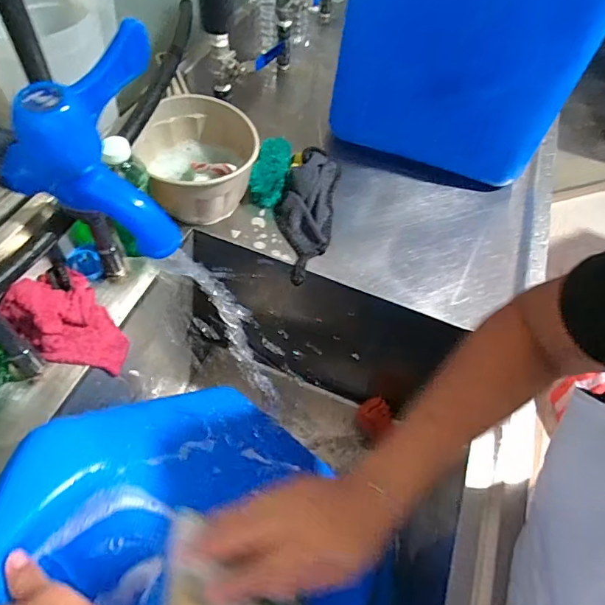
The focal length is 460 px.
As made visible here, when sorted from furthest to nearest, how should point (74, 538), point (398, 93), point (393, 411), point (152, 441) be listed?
point (393, 411)
point (398, 93)
point (152, 441)
point (74, 538)

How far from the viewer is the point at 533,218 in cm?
69.5

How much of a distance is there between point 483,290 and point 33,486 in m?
0.547

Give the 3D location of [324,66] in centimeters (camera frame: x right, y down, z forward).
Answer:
(5.1, -54.5, 100.7)

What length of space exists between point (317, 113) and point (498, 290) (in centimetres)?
54.8

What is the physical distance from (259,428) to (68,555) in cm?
27.1

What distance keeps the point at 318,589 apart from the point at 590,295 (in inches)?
11.82

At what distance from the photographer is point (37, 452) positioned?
39.9 cm

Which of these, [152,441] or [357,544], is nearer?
[357,544]

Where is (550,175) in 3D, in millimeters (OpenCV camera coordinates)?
(404, -208, 737)

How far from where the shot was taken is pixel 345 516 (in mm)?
373

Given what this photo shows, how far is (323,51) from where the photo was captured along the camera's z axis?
0.976m

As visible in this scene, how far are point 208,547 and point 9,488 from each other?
0.170 meters

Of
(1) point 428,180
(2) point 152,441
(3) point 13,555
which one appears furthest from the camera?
(1) point 428,180

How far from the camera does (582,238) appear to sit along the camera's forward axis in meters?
1.860

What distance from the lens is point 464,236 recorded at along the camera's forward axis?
67.6cm

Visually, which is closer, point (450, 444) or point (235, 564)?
point (235, 564)

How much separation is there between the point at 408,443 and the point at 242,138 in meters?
0.490

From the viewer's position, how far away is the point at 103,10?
541 millimetres

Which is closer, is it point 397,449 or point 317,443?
point 397,449

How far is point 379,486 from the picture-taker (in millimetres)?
394

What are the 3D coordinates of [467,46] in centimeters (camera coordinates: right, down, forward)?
(22.1, -34.2, 58.5)

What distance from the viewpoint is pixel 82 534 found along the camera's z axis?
0.384 metres
